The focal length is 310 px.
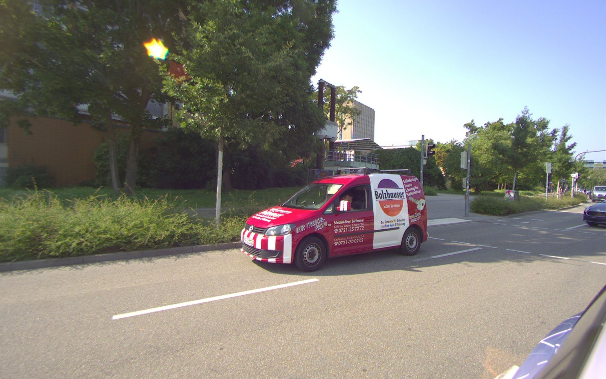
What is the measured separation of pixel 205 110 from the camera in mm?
7530

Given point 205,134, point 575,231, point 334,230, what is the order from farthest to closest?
point 575,231 → point 205,134 → point 334,230

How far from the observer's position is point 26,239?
5663mm

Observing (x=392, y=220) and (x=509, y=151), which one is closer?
(x=392, y=220)

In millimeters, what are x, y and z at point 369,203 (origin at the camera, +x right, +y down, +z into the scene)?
(1448, 353, 6448)

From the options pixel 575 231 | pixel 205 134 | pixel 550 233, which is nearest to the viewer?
pixel 205 134

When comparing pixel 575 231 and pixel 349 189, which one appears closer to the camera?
pixel 349 189

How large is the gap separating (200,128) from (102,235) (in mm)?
3400

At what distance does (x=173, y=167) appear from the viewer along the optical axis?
23761mm

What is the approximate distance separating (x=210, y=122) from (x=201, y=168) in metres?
18.8

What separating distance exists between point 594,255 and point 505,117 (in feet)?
160

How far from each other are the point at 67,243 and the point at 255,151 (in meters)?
20.9

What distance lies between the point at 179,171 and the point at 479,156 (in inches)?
1284

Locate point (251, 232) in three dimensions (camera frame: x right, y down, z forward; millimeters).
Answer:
(-894, 851, 5944)

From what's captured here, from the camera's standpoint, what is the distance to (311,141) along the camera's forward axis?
17.9 meters

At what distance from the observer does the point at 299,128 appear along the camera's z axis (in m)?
17.1

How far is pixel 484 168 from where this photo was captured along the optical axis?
35330mm

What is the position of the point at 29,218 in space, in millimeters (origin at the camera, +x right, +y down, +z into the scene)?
(-5316, 624, 6177)

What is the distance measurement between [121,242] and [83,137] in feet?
65.6

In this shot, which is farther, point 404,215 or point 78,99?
point 78,99

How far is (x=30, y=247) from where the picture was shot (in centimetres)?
572

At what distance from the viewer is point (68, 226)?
617cm

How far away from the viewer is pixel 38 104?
41.5 feet
